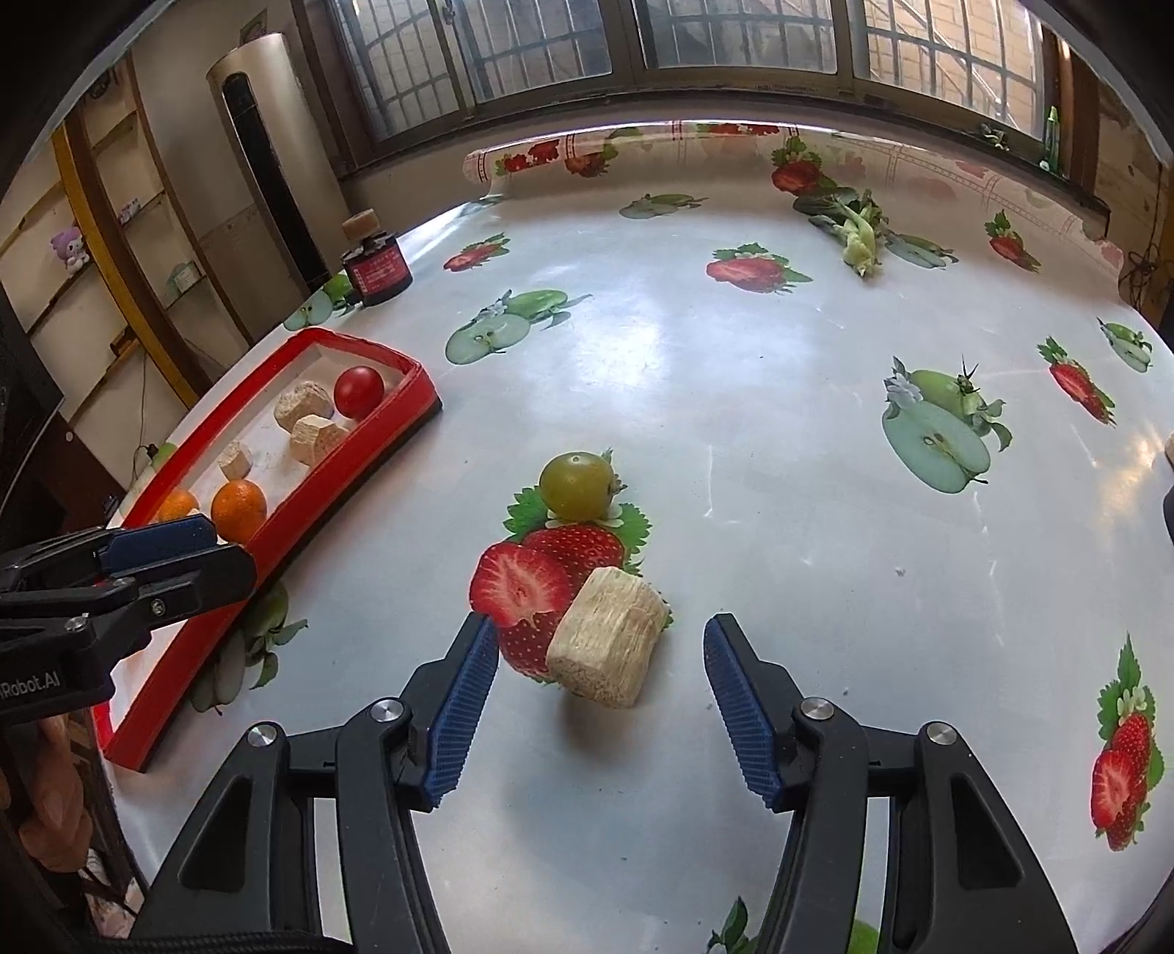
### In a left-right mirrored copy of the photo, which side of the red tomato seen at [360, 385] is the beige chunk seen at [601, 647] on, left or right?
left

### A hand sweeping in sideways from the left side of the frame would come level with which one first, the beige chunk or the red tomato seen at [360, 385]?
the red tomato

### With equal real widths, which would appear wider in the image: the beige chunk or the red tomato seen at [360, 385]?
the beige chunk

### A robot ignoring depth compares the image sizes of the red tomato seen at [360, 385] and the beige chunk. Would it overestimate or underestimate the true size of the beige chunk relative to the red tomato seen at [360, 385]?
overestimate

